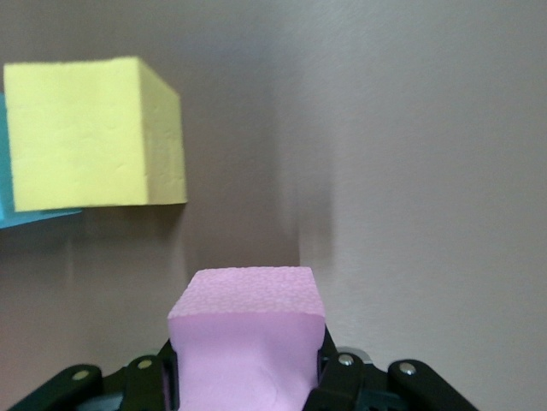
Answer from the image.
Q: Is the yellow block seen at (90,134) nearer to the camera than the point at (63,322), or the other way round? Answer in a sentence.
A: Between the point at (63,322) and the yellow block seen at (90,134), the one closer to the camera is the yellow block seen at (90,134).
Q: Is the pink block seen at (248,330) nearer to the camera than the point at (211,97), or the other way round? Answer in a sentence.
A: Between the point at (211,97) and the pink block seen at (248,330), the one closer to the camera is the pink block seen at (248,330).
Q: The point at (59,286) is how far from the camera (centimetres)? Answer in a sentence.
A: From the lens, the point at (59,286) is about 20.4 centimetres away.
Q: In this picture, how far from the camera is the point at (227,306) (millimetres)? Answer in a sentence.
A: The distance between the lens and the point at (227,306) is 123 millimetres.
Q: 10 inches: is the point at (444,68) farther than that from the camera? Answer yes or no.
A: no
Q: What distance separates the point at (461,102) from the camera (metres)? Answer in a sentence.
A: The point at (461,102) lies at roughly 0.194 metres from the camera.
